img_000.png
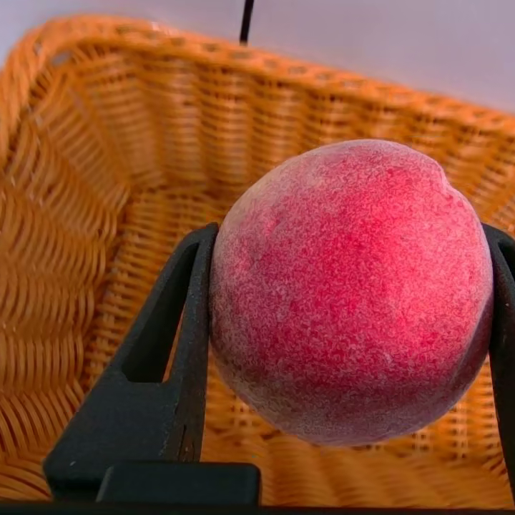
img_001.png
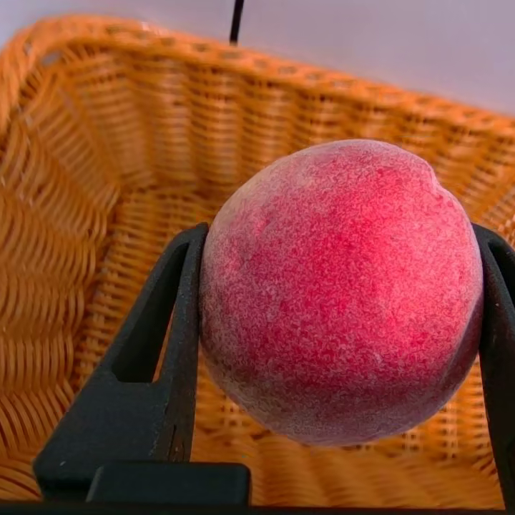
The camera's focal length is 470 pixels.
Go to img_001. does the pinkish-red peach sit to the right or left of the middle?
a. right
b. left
a
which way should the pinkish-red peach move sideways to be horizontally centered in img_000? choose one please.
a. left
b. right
a
